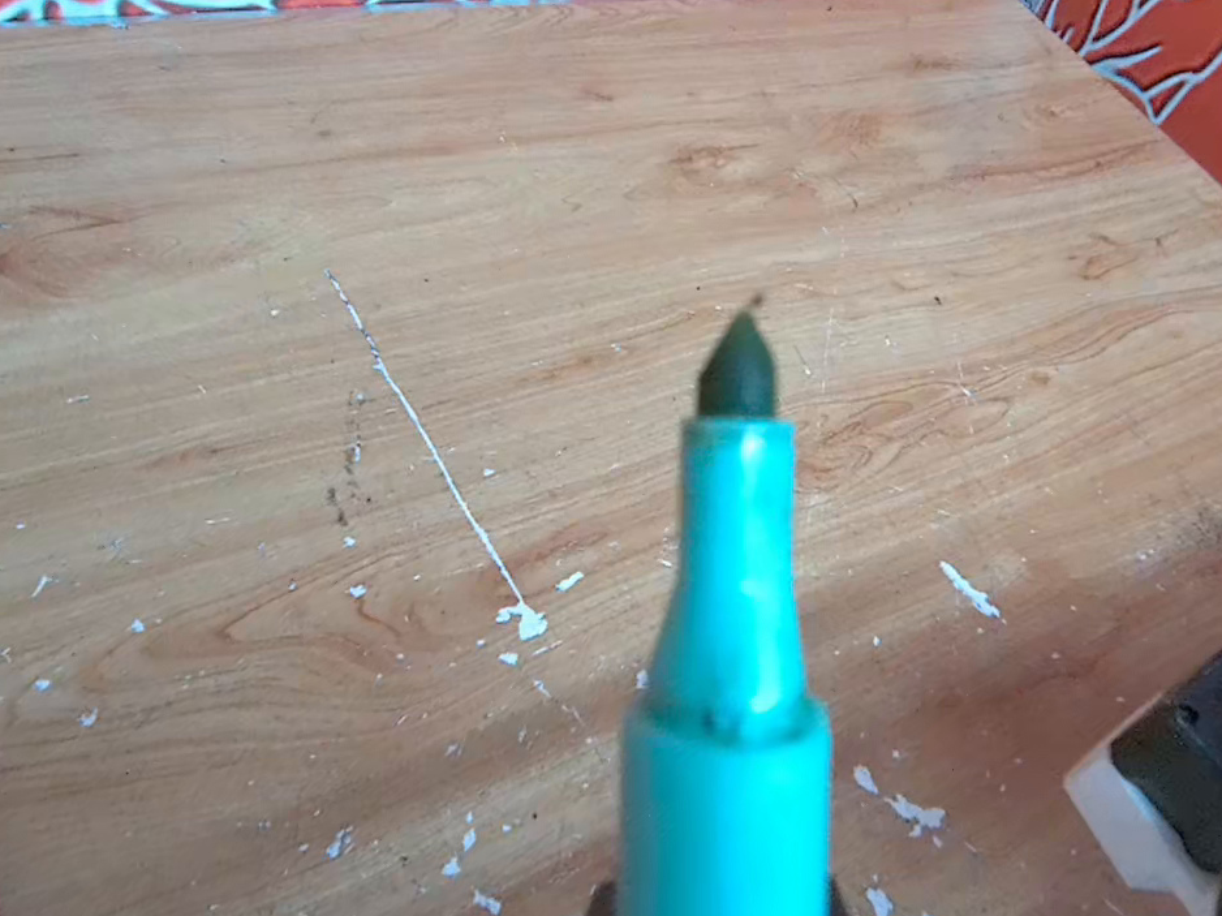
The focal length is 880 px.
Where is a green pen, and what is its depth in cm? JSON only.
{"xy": [728, 622], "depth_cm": 5.8}
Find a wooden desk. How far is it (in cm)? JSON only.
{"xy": [644, 146], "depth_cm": 47.6}
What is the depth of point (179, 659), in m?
0.27
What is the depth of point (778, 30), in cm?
58.4
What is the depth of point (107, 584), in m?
0.28
